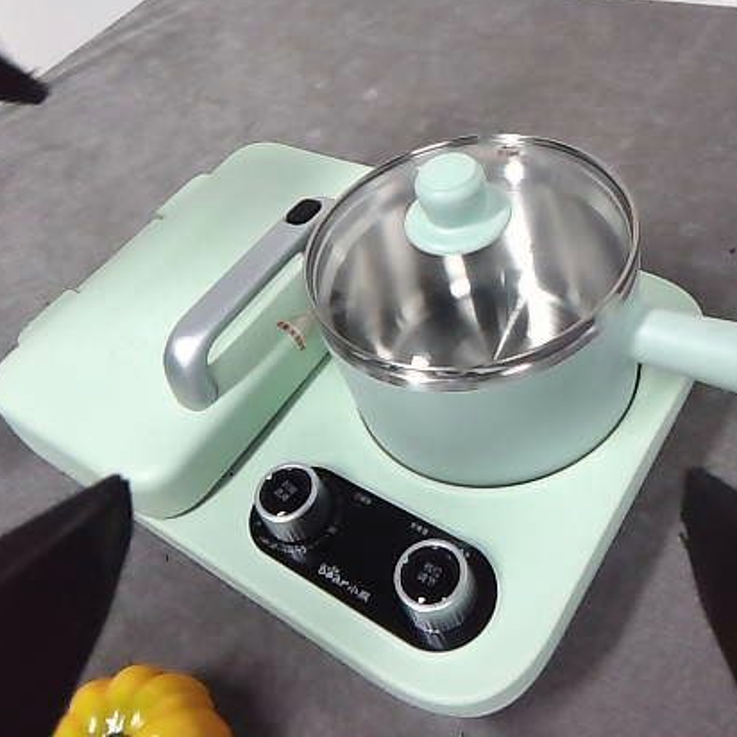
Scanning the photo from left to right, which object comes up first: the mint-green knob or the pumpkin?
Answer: the pumpkin
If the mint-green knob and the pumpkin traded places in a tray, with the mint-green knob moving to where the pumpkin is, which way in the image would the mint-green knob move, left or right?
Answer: left
